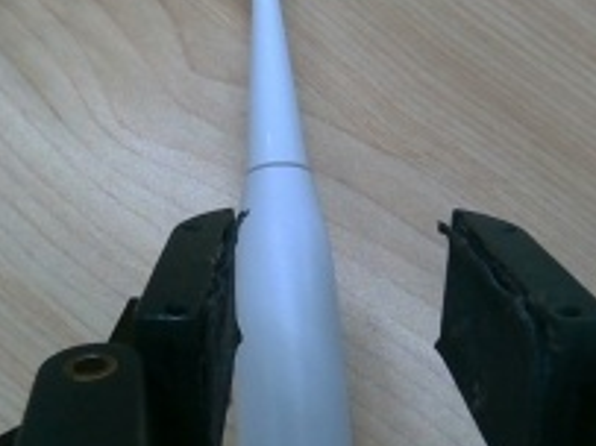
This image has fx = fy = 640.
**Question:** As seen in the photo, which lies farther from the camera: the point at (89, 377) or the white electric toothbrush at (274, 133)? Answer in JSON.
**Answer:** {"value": "white electric toothbrush at (274, 133)"}

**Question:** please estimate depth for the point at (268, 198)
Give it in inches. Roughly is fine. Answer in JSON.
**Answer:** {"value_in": 6}

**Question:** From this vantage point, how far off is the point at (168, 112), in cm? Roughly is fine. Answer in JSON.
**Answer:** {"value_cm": 17}

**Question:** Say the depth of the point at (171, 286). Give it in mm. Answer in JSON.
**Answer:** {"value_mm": 77}

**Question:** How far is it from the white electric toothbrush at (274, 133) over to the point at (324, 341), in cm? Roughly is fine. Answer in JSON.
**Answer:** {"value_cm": 5}

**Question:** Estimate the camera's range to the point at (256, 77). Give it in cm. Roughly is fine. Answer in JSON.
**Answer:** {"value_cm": 17}

